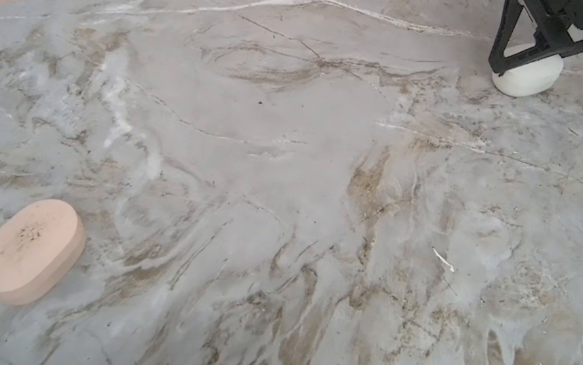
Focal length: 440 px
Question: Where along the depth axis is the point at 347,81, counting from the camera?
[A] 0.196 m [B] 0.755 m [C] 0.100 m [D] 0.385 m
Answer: [D] 0.385 m

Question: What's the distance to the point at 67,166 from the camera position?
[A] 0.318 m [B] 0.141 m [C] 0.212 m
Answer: [A] 0.318 m

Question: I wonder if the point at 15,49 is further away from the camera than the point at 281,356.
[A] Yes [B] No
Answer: [A] Yes

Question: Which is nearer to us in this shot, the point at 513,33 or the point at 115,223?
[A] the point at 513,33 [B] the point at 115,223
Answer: [B] the point at 115,223

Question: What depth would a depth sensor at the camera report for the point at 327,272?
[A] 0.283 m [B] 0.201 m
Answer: [A] 0.283 m

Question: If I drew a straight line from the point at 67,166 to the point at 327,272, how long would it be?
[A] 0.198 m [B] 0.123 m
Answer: [A] 0.198 m

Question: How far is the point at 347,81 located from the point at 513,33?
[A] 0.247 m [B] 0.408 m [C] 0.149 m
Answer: [C] 0.149 m

